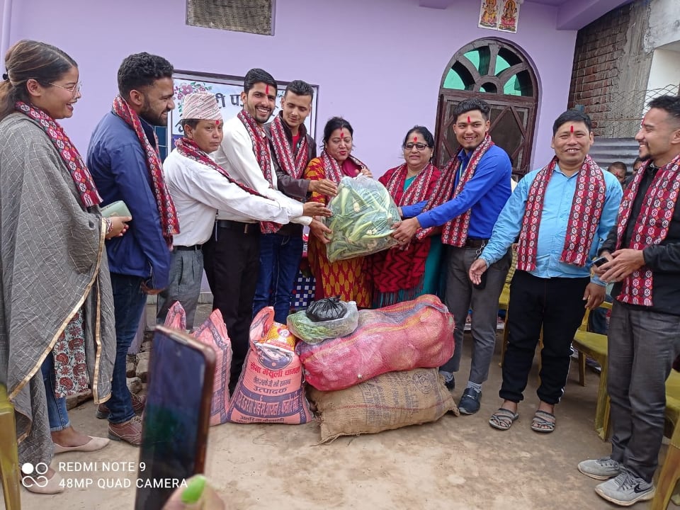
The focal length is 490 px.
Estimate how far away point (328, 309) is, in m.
2.822
